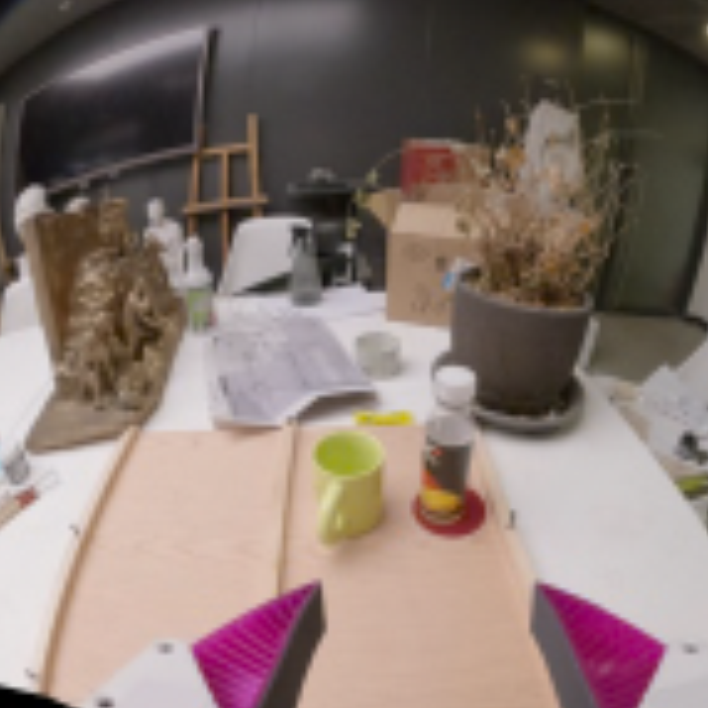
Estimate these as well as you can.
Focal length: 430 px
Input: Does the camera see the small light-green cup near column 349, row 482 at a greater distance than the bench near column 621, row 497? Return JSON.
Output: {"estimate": false}
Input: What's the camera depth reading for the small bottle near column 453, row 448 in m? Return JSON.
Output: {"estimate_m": 0.418}
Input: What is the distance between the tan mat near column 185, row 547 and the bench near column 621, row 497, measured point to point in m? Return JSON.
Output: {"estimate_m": 0.582}
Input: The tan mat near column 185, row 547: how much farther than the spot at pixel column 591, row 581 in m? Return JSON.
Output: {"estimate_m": 0.068}
